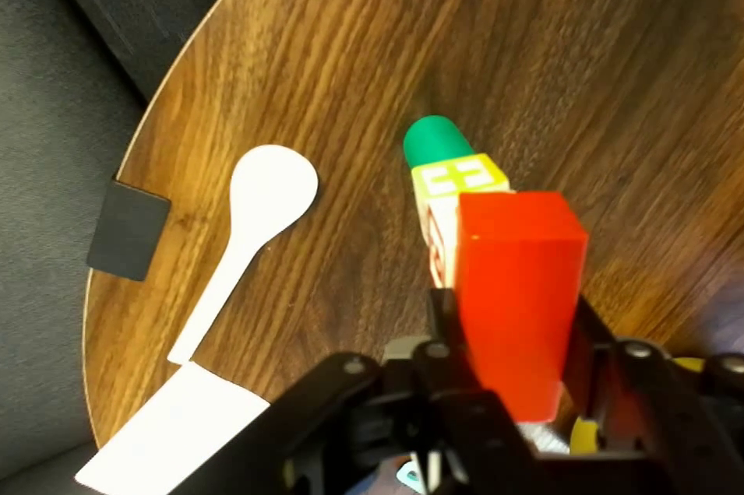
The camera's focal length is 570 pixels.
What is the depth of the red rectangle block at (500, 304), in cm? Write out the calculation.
Actual size ≈ 3.0 cm
Opposite edges: (458, 303), (574, 308)
Size in pixels = √((574 - 458)² + (308 - 303)²) = 116 px
Distance = focal length × actual size / size in pixels = 570 × 3.0 / 116 = 14.7 cm
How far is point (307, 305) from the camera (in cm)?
31.6
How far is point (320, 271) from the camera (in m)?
0.305
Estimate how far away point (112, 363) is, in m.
0.318
